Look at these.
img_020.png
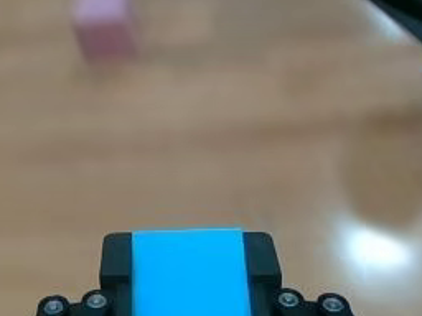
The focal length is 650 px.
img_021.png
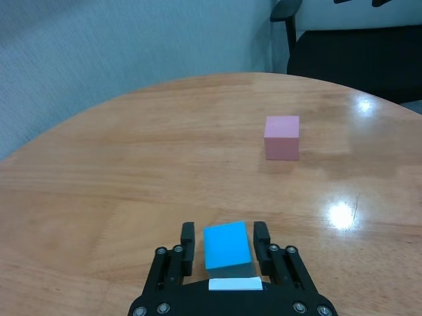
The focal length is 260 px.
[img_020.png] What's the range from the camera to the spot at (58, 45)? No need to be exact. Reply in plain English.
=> I'd estimate 39 centimetres.
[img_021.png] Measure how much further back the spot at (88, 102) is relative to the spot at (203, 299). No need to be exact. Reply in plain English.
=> Estimated 37 centimetres.
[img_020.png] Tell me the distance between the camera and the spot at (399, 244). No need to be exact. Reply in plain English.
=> It's about 27 centimetres away.
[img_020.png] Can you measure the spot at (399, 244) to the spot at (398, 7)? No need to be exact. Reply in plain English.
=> 124 centimetres or so.
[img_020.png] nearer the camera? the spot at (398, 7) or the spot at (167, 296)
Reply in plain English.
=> The spot at (167, 296), it seems.
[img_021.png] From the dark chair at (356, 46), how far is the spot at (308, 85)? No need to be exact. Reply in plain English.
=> approx 85 centimetres
